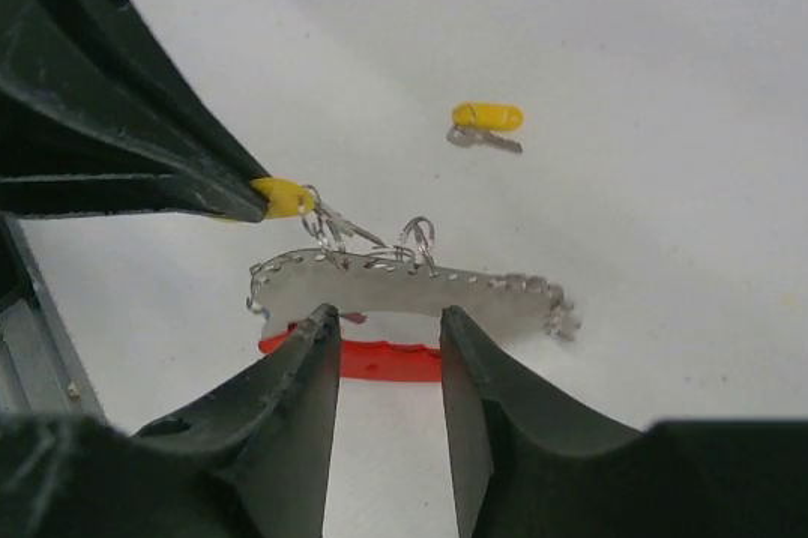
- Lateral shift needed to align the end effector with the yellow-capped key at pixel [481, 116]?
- Right: 59 millimeters
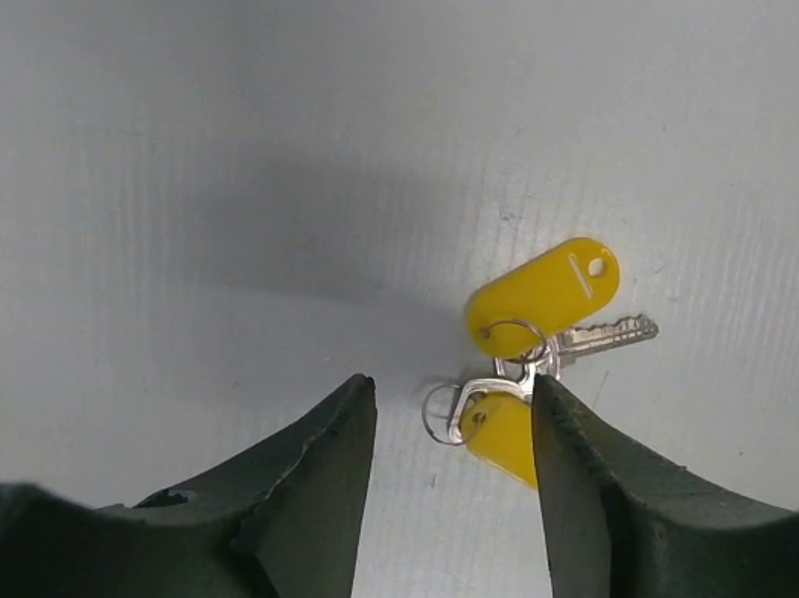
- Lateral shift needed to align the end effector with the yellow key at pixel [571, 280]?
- Right: 33 millimeters
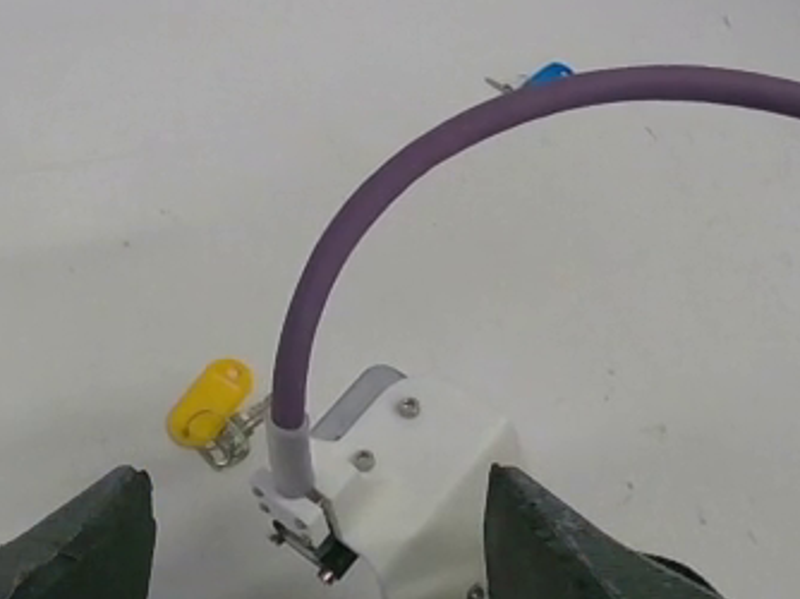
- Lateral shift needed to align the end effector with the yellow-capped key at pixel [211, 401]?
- Left: 51 millimeters
